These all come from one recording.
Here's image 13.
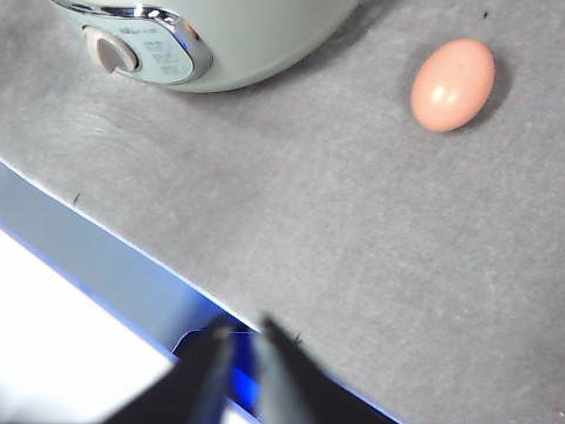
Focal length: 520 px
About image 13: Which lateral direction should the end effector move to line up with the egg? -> right
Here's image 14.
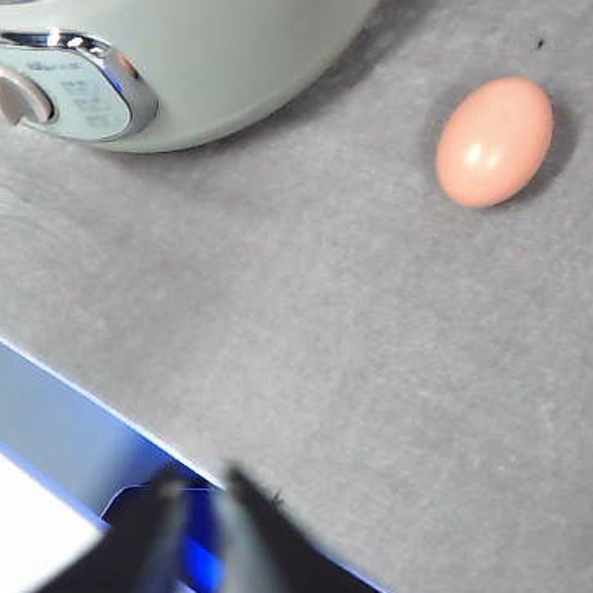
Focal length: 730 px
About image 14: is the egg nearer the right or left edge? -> right
